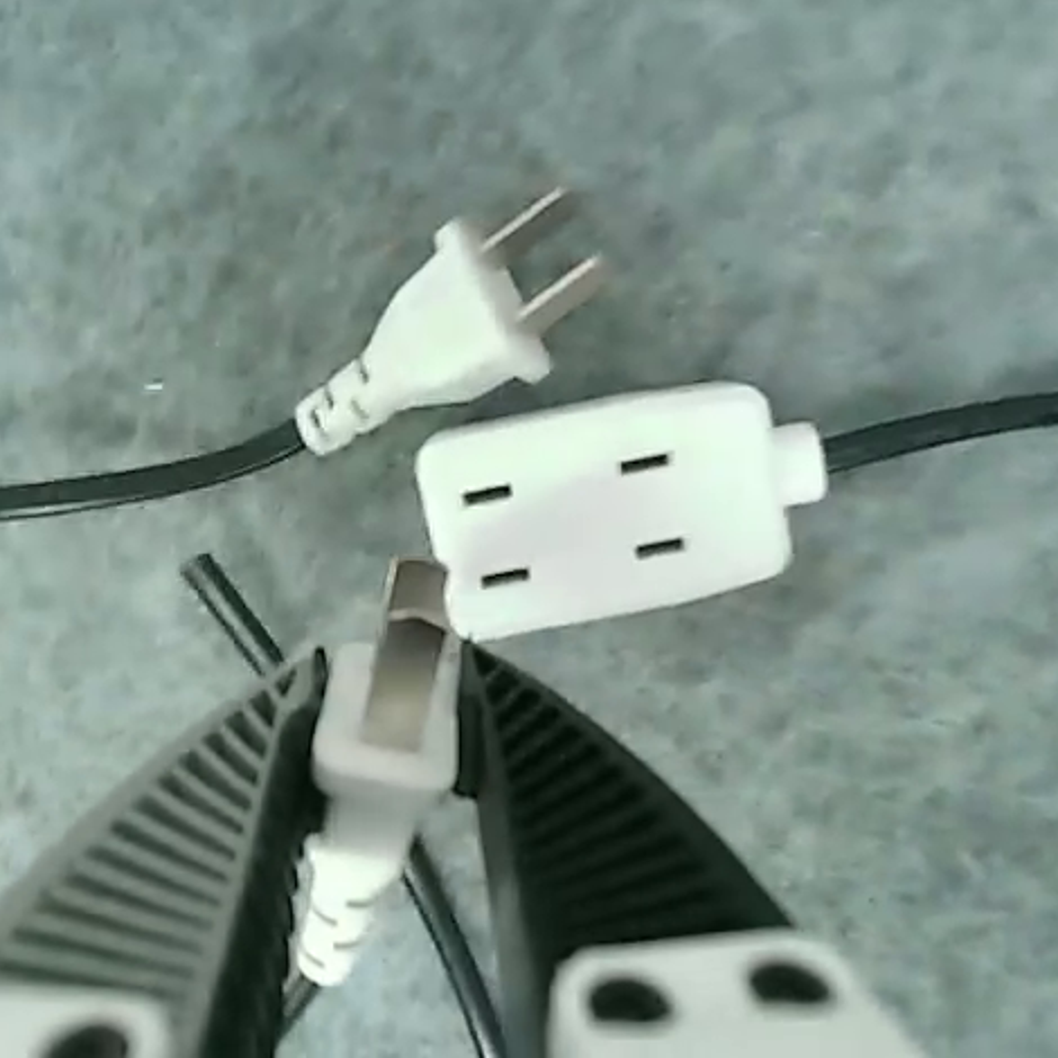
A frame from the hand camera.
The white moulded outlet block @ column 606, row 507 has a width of thirty-one millimetres.
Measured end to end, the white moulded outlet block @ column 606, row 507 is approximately fifty-eight millimetres.
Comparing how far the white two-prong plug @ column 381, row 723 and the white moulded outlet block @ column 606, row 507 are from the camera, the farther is the white moulded outlet block.
